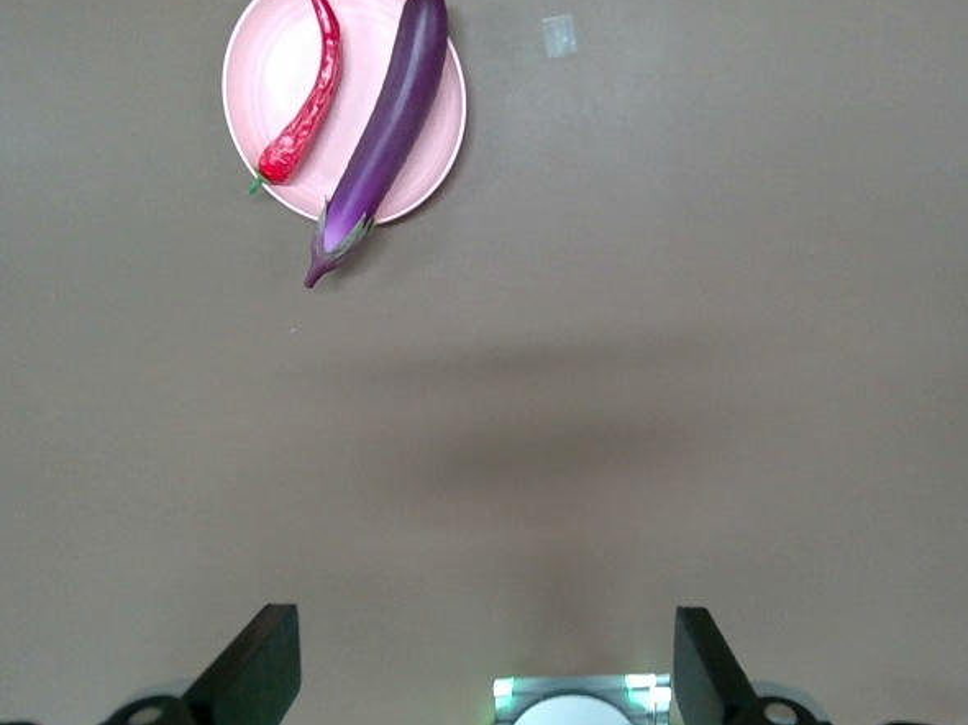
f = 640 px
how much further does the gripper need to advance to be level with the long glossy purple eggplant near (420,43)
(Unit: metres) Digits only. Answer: 0.330
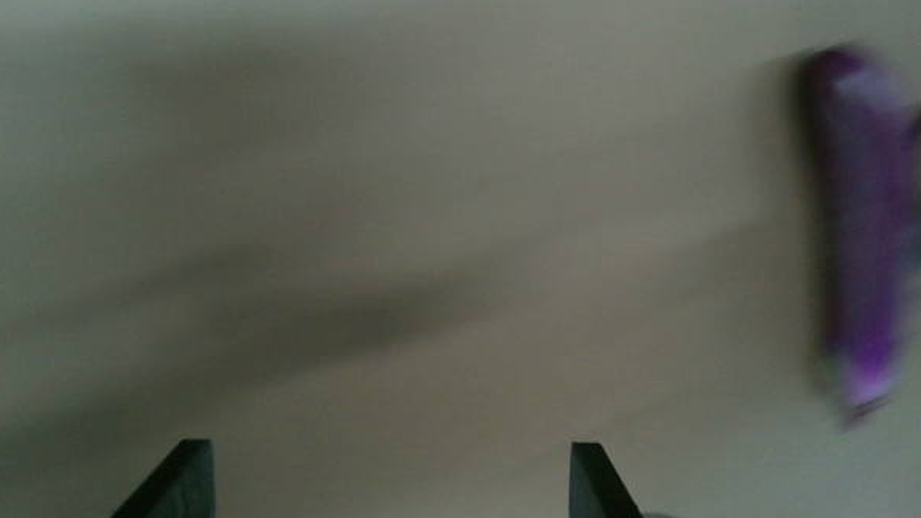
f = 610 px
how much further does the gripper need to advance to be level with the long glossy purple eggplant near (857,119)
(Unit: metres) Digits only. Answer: 0.115
